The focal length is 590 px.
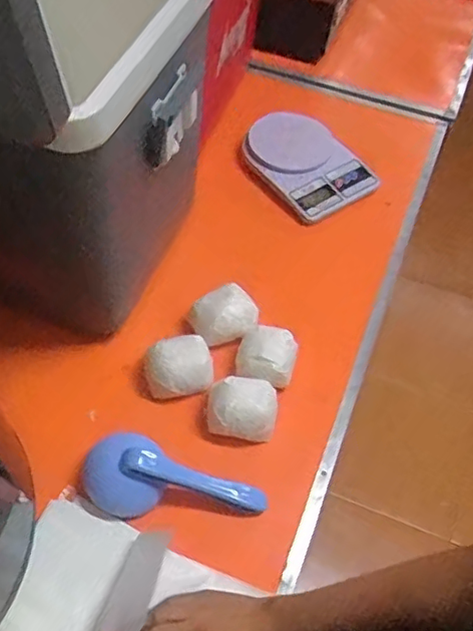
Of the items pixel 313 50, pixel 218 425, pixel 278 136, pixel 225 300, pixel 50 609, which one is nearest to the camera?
pixel 50 609

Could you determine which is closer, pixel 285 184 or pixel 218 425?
pixel 218 425

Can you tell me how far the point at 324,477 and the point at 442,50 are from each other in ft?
3.24

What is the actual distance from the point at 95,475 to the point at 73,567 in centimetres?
10.6

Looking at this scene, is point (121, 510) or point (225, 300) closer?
point (121, 510)

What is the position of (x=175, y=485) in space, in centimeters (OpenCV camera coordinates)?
(-6.8, 18.9, 63.8)

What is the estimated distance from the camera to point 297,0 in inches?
42.15

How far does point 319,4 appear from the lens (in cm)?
106.5

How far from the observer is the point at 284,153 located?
3.257 feet

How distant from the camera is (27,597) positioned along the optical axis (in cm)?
58.8

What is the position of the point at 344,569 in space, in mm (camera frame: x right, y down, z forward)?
(302, 722, 1653)

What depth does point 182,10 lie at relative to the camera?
0.66 m

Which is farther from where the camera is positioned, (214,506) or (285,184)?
(285,184)

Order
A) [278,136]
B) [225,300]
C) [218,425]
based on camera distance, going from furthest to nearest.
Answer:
1. [278,136]
2. [225,300]
3. [218,425]

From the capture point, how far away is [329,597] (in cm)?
53.3

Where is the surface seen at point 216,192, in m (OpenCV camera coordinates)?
(-0.046, -0.257, 1.285)

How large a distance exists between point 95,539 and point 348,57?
1.03 metres

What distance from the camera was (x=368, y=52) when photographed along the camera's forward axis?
1214 millimetres

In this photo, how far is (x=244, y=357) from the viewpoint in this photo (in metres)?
0.74

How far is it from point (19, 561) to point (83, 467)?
4.72 inches

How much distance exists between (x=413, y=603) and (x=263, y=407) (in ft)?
0.90

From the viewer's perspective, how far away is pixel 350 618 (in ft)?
1.66

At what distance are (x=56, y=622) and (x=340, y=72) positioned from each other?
44.31 inches
